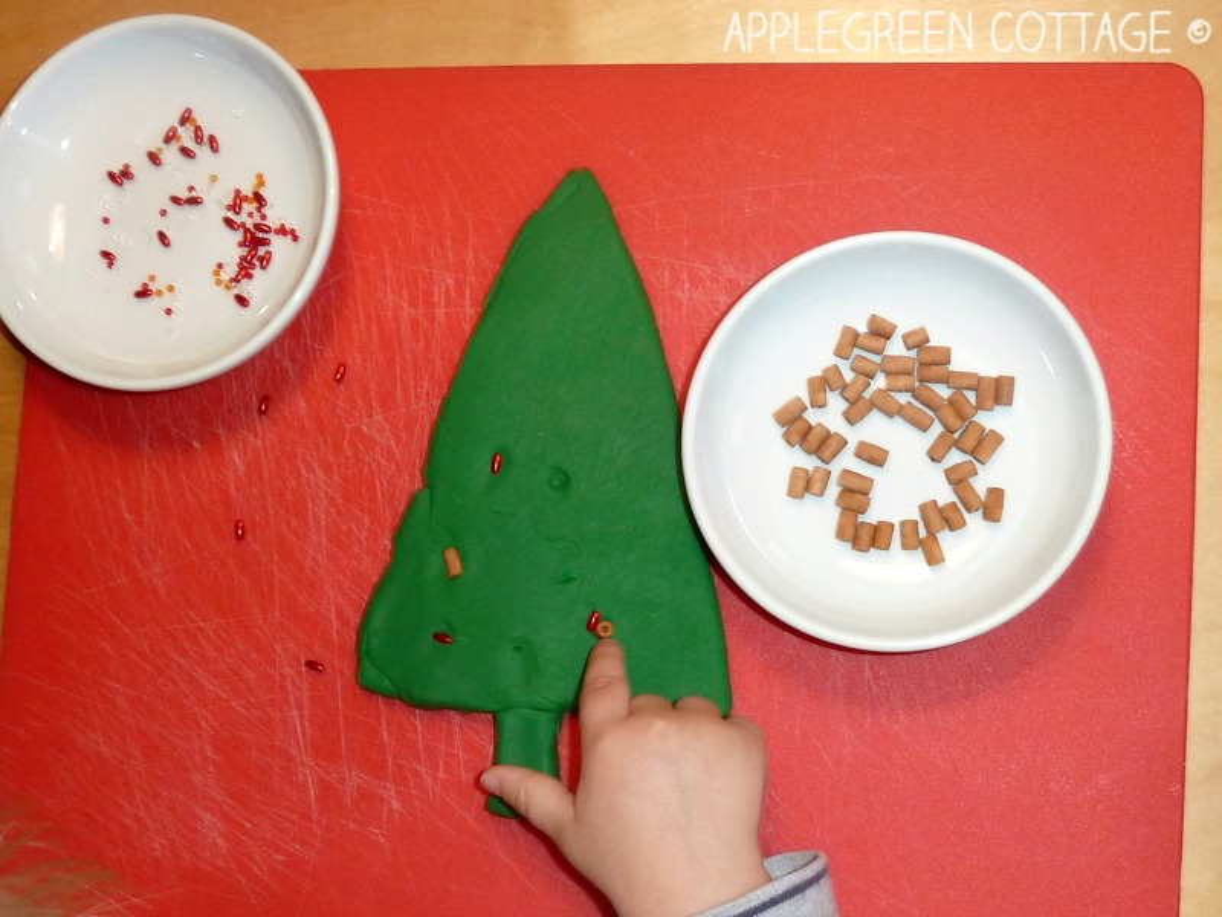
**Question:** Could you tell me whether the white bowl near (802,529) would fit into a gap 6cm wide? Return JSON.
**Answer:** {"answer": false}

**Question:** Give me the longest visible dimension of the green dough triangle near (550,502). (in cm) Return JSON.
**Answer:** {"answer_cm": 17.6}

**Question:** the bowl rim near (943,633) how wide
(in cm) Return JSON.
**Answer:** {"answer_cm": 12.4}

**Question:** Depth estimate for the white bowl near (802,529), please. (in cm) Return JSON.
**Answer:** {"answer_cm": 57.0}

